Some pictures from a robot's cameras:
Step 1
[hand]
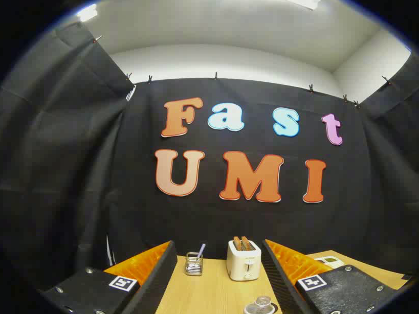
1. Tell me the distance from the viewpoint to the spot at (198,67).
The spot at (198,67) sits about 147.4 cm away.
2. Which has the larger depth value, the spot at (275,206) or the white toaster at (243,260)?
The spot at (275,206) is more distant.
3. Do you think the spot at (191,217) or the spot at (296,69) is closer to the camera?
The nearer one is the spot at (191,217).
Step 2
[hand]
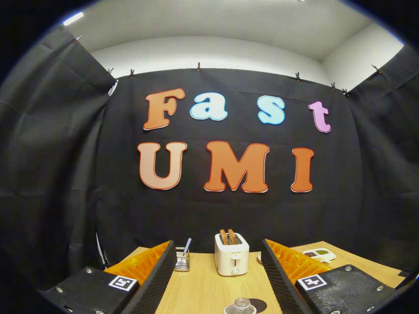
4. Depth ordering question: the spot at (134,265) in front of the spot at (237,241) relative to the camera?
yes
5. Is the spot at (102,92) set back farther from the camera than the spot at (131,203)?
yes
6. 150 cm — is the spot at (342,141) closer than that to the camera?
yes
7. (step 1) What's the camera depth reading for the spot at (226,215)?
That's 84.7 cm.
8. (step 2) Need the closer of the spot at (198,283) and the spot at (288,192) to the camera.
Should be the spot at (198,283).
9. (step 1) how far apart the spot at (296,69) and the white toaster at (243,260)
Straight line: 211.8 cm.
